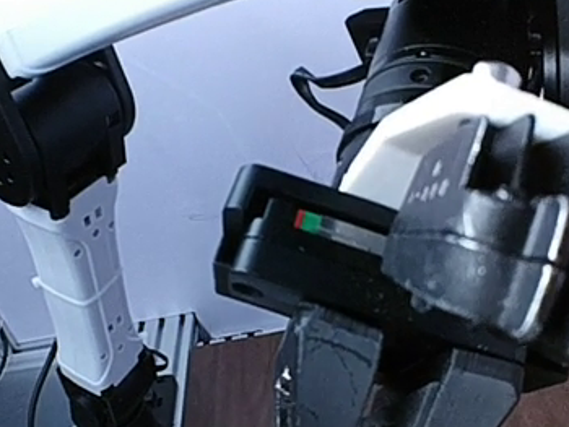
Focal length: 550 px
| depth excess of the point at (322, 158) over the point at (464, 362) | 0.519 m |
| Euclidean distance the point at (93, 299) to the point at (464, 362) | 0.316 m |
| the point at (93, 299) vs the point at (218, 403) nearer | the point at (93, 299) |
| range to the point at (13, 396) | 0.638 m |
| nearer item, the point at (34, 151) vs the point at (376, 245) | the point at (376, 245) |
